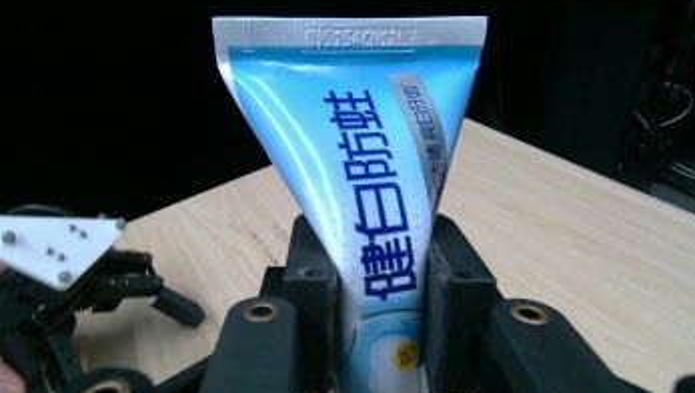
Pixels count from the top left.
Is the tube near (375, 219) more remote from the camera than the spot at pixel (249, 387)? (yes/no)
Yes.

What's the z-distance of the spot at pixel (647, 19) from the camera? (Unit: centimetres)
108.3 centimetres.

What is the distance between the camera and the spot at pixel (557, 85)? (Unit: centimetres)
129.7 centimetres.

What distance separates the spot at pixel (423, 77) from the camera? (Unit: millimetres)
93 millimetres.

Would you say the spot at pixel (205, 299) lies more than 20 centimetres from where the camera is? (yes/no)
Yes.

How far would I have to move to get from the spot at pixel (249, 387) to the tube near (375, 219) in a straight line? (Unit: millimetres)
39 millimetres.

